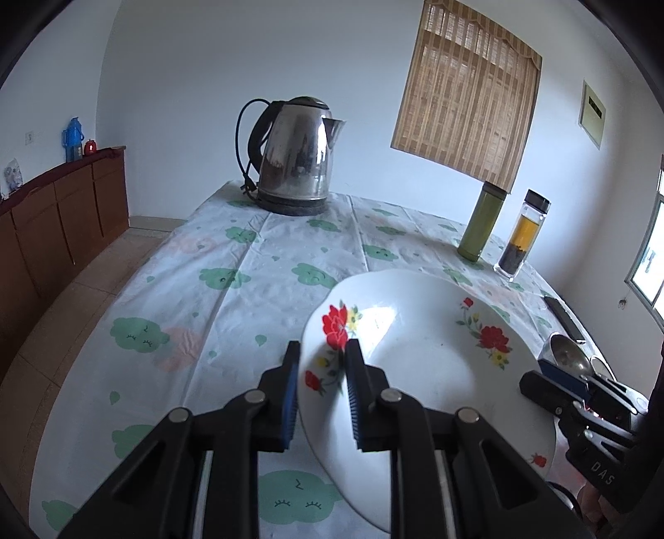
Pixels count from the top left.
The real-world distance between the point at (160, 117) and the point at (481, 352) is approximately 2207 millimetres.
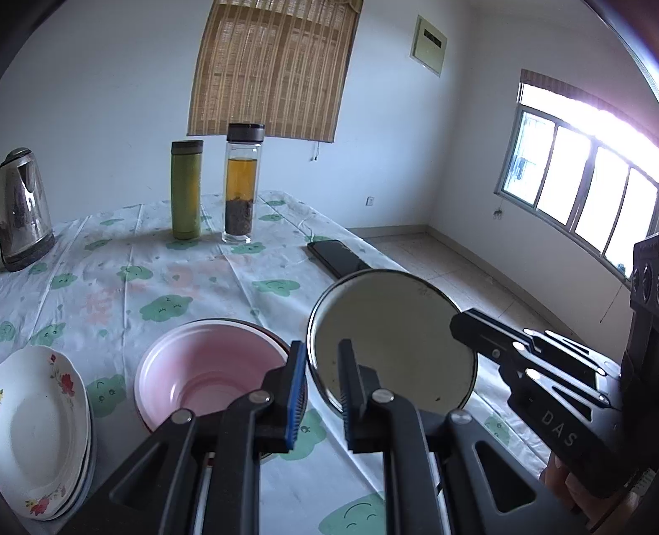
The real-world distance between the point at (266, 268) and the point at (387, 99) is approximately 2345 millimetres.
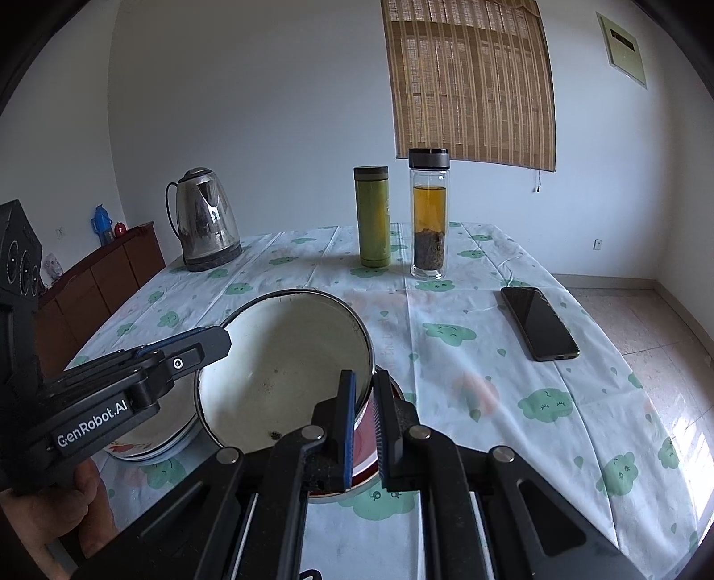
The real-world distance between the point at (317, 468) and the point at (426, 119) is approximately 1877 millimetres.
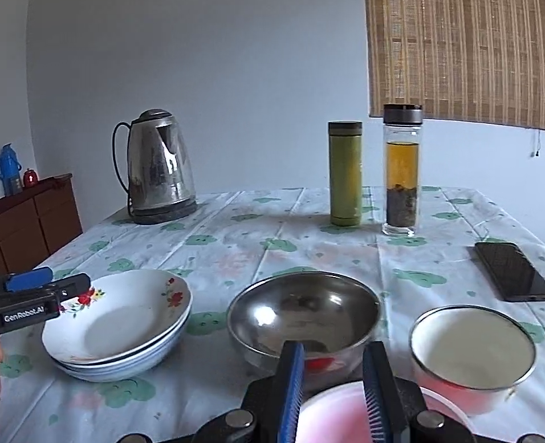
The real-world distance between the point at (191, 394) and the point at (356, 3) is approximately 1942 millimetres.
